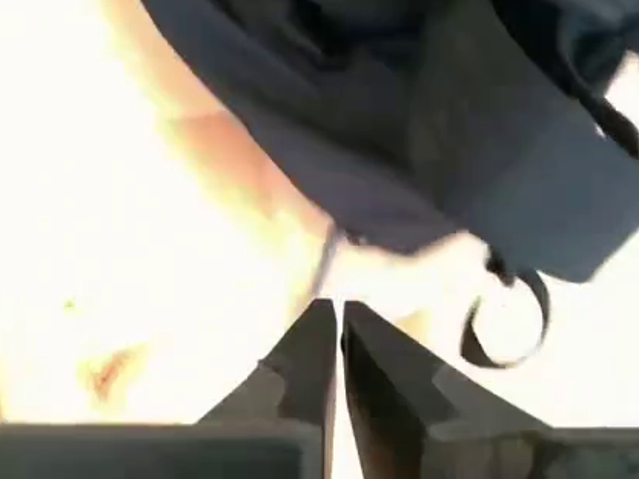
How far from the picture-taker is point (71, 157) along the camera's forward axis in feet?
0.591

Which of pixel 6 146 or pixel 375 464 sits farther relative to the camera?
pixel 6 146

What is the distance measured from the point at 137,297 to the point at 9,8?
0.375 feet

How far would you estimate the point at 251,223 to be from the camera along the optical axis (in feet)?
0.695

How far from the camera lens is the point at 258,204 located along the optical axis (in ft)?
0.701

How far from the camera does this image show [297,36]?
195 millimetres

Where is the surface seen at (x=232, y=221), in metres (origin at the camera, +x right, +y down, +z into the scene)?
(-0.037, -0.007, 0.208)

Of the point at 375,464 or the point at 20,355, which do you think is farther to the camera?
the point at 20,355

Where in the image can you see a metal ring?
[504,320]

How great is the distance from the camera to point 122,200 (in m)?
0.188

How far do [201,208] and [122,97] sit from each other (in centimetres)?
5.3

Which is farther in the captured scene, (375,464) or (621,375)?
(621,375)

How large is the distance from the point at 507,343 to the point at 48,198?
0.242m

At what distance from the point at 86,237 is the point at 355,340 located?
0.132 meters

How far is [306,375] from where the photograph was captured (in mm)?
70

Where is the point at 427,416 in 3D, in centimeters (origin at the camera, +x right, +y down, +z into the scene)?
(1.3, 2.1, 6.1)

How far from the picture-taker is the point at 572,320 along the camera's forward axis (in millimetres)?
313

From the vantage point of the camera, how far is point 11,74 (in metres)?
0.172
